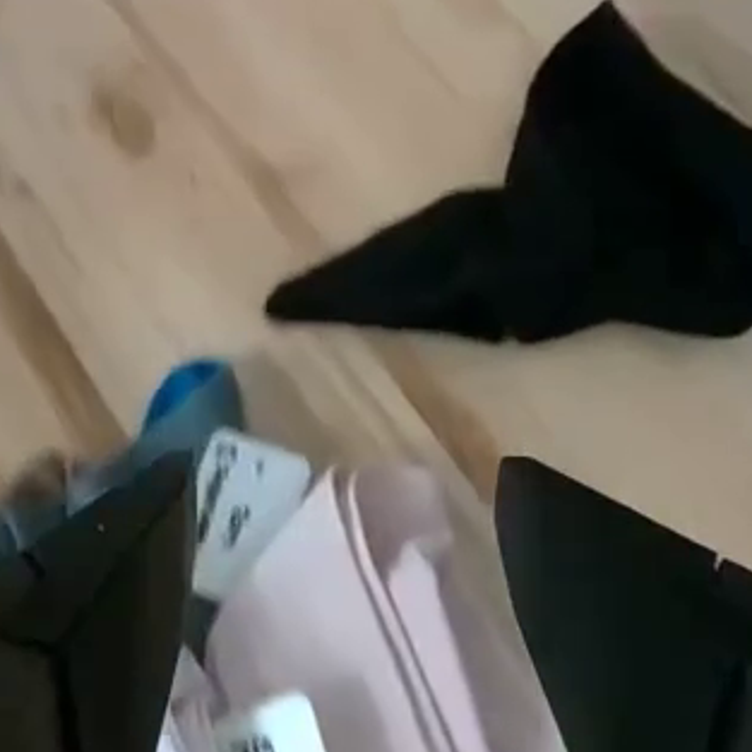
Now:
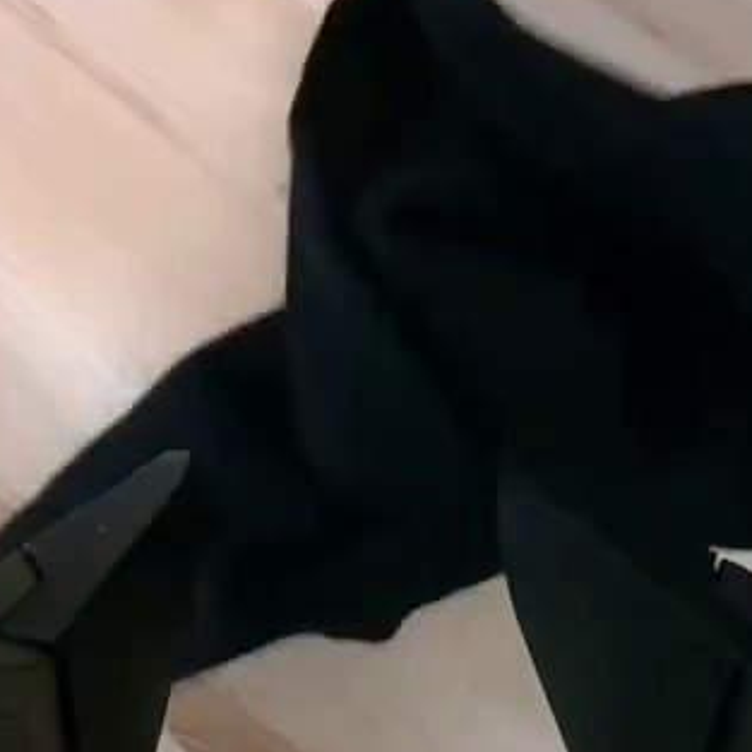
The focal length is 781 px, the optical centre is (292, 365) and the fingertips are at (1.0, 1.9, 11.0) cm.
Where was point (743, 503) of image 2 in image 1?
[711, 314]
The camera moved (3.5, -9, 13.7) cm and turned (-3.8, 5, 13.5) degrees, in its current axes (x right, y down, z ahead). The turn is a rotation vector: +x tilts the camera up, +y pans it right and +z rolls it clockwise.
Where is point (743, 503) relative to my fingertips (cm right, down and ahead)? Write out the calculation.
Same point in image 1: (711, 314)
Lens distortion: small
Without the rotation = (711, 314) rotated by (3.8, -5, -13.5) degrees = (603, 179)
Shift in y = 179 - 503 = -324 px
Pixels from centre = 179 - 365 = -186 px
Depth = (focal length · move down - pixels from centre · move ahead) / shift = (781 · (-9) - (-186) · 13.7) / (-324) = (-7029 - (-2548.2)) / (-324) = -4480.8 / (-324) = 13.8 cm
Right of the camera = (x - centre x) · depth / focal length = (743 - 292) · 13.8 / 781 = 8.0 cm
Down from the camera = (y - centre y) · depth / focal length = (503 - 365) · 13.8 / 781 = 2.4 cm
Offset = (right, down, depth) - fingertips = (8.0, 2.4, 13.8) - (1.0, 1.9, 11.0) = (7.0, 0.5, 2.8) cm
Is that point where the fingertips would close? no
